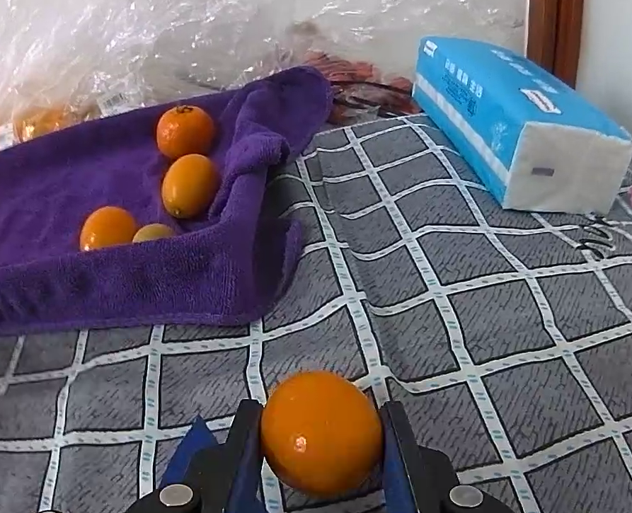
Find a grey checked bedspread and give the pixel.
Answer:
[561,317]

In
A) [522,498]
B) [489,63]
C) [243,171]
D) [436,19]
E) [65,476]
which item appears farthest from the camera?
[436,19]

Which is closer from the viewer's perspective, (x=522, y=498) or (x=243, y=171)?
(x=522, y=498)

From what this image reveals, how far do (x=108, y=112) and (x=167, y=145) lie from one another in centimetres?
12.0

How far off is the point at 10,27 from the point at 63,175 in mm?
221

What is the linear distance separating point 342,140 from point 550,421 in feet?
0.764

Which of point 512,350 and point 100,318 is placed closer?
point 512,350

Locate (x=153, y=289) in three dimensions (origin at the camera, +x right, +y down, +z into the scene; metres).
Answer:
(-0.067, 0.012, 0.172)

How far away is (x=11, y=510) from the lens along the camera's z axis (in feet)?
0.362

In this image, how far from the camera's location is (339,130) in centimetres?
31.2

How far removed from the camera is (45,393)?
0.508ft

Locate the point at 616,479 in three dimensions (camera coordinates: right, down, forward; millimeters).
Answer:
(97, 68, 101)

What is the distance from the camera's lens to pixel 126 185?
0.283 metres

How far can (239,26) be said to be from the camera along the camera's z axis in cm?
32.2

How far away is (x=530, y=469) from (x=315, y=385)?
74mm

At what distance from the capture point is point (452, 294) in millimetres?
169

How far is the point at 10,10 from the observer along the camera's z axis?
0.327 m

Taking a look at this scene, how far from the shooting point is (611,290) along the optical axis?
16.7 cm
